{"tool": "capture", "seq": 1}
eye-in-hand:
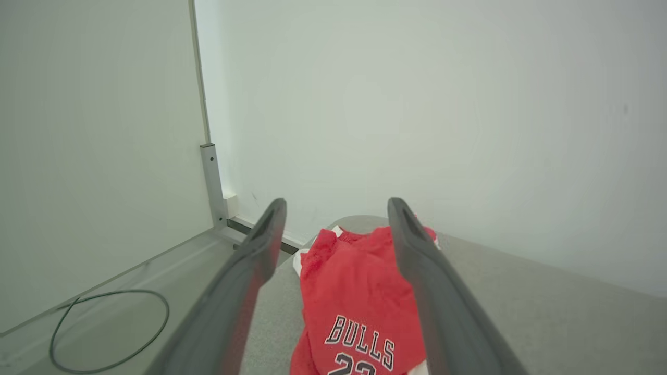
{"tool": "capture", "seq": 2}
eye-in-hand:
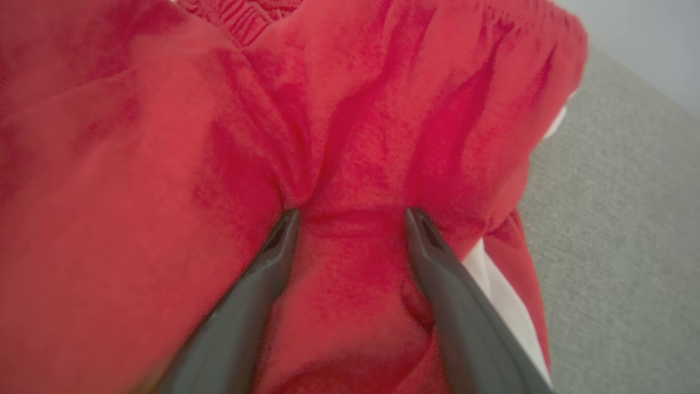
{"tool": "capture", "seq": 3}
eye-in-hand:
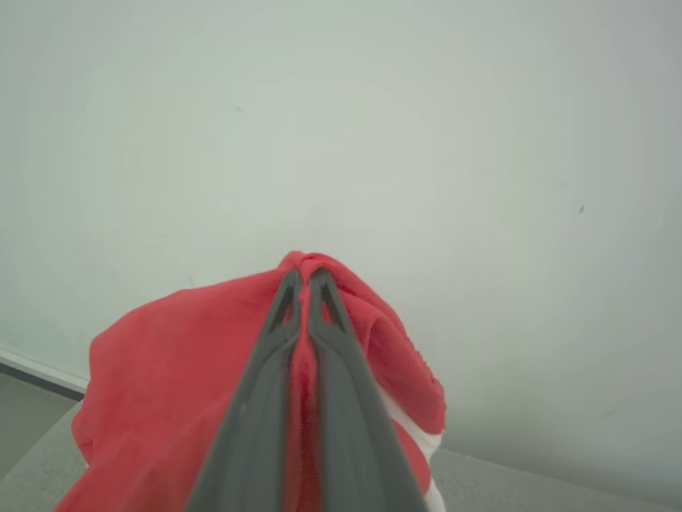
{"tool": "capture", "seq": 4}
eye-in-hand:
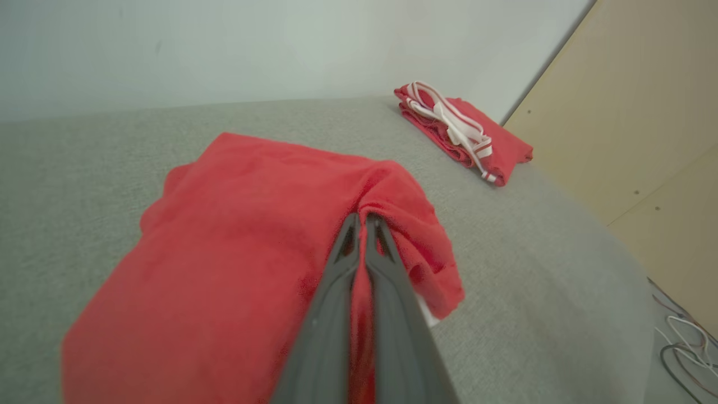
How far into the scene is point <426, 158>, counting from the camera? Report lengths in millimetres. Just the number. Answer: 325
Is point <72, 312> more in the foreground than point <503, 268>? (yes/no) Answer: Yes
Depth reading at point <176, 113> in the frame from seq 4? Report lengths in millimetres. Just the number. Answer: 253
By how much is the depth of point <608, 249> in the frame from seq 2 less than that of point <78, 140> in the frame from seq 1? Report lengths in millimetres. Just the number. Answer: 426
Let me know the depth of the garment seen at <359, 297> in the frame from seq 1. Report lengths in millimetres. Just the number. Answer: 249
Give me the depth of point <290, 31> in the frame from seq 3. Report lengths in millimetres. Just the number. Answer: 318
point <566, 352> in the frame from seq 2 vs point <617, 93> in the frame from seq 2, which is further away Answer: point <617, 93> in the frame from seq 2
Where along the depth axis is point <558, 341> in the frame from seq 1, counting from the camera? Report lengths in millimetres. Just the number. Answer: 248
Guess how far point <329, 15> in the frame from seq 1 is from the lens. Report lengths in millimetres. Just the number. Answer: 568
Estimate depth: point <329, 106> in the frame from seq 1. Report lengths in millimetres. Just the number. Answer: 636
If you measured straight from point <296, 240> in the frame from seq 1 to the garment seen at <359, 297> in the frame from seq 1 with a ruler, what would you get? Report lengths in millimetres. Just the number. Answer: 602
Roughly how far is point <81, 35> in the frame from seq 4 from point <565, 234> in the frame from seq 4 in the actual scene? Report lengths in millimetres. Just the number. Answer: 604
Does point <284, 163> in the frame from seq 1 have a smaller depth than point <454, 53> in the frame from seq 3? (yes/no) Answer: No
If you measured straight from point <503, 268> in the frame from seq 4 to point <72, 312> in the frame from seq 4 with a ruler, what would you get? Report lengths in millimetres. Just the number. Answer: 293
